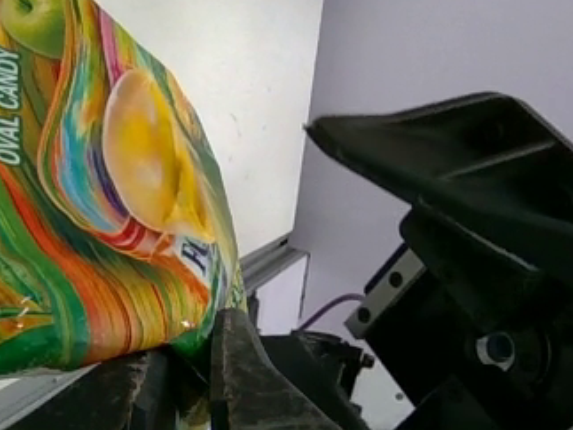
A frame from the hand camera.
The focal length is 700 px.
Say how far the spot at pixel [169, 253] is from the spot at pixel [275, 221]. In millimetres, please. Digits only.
662
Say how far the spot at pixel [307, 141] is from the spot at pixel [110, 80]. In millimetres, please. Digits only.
726
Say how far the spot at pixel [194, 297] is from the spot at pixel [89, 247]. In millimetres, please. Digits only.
21
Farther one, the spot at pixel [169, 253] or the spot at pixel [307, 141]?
spot at pixel [307, 141]
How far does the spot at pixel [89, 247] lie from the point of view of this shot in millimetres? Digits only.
122
